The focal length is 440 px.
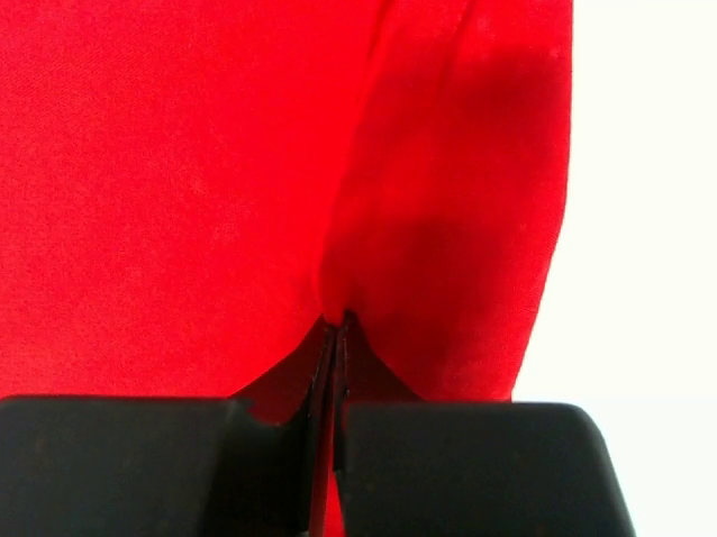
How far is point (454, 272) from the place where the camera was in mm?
137

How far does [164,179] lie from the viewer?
13.3 centimetres

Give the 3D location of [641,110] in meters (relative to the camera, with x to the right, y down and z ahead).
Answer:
(0.075, -0.042, 0.116)

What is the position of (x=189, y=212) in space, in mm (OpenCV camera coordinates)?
(-52, -17, 136)

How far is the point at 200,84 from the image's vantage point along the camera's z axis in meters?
0.123

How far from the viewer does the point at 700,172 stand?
120 millimetres

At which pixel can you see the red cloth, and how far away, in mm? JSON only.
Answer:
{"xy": [166, 169], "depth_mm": 132}

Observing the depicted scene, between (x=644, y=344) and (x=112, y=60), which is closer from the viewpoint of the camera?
(x=112, y=60)

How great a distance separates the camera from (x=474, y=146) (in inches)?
4.96

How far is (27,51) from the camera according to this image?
122mm

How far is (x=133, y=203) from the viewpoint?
136mm

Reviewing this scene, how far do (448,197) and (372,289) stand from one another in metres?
0.037

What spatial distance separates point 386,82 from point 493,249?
5.8 centimetres

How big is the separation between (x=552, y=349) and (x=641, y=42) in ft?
0.302

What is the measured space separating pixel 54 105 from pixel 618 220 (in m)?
0.167

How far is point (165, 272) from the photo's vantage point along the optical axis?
144mm

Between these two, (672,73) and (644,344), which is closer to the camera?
(672,73)

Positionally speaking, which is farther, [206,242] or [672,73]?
[206,242]
